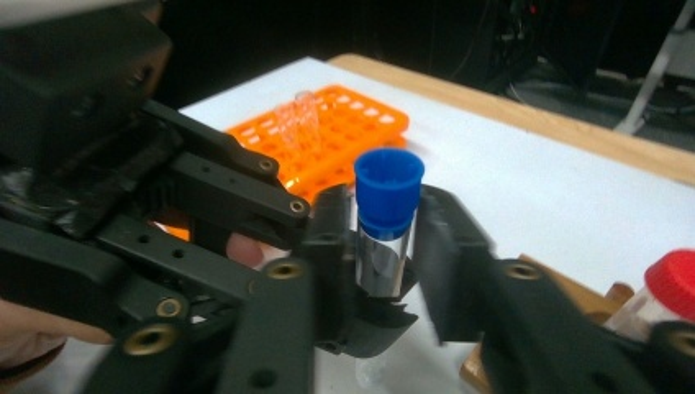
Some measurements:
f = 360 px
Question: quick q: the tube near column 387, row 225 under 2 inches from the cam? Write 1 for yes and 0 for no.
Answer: 0

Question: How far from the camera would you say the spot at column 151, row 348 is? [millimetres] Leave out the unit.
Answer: 63

